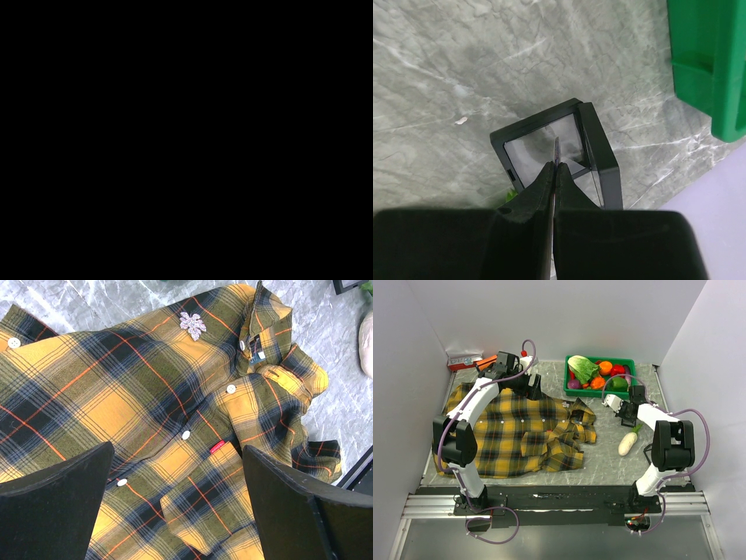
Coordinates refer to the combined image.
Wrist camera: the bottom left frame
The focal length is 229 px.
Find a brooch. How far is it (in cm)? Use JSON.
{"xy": [192, 324], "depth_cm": 30.7}
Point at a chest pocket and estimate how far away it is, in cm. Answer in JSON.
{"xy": [215, 508], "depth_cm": 33.4}
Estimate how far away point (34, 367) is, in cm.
21.8
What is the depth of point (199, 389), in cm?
30.0
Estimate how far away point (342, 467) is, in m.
0.436
